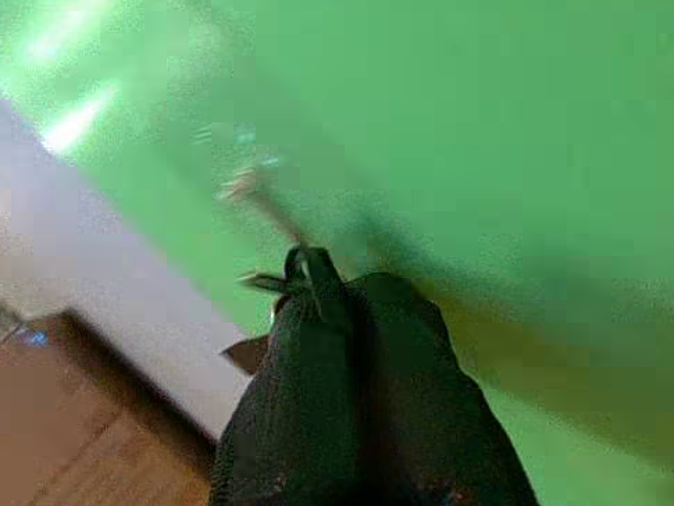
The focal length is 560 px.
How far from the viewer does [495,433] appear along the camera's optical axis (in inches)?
2.60

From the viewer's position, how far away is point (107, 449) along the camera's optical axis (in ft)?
1.78

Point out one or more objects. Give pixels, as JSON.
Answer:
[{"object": "key ring", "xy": [296, 266]}]

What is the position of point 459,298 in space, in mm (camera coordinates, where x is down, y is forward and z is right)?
(7, 89, 19)

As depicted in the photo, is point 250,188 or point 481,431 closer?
point 481,431

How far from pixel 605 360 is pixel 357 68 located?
0.172 ft

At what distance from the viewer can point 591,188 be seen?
0.211 feet

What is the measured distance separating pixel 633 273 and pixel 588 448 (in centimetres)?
4.1

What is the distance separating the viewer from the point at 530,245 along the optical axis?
74 millimetres

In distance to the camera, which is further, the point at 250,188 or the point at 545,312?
the point at 250,188

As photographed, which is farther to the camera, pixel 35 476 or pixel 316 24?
pixel 35 476

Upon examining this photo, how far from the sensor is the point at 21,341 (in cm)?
53.9

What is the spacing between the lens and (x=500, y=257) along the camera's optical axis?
78 millimetres

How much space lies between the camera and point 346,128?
0.08 meters

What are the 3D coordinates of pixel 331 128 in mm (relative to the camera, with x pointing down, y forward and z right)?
(-18, 79, -1)

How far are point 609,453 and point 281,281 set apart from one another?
6.1 cm

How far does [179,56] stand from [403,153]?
4.3cm

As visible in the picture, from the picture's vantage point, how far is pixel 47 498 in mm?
536
